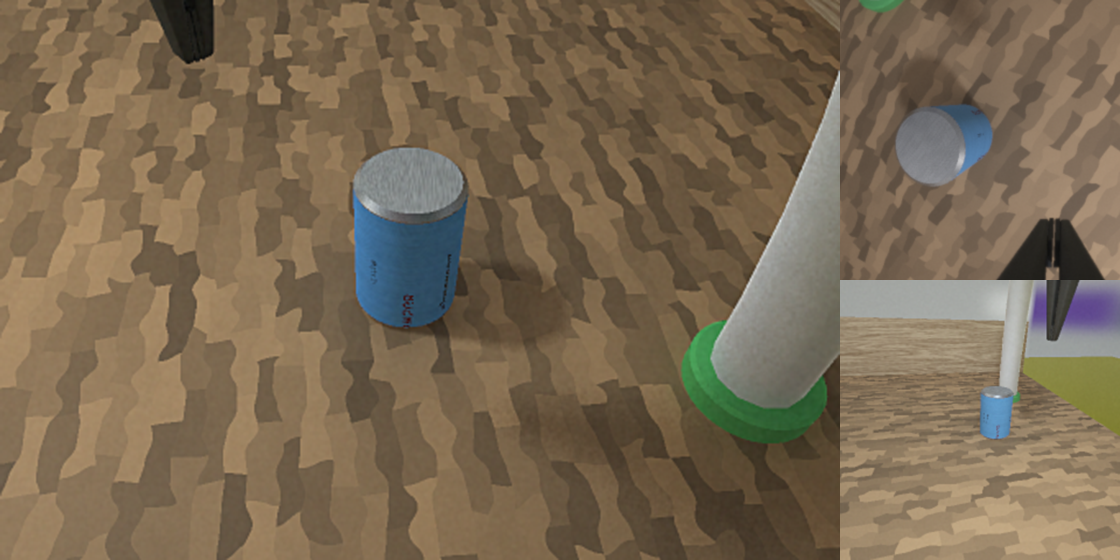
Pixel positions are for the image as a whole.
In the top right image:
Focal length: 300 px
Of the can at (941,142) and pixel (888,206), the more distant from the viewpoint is pixel (888,206).
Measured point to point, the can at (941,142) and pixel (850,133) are 231 mm apart.
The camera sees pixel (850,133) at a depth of 425 mm.
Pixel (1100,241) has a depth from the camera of 343 mm.
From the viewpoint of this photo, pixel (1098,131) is 327 mm away.
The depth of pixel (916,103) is 387 mm.
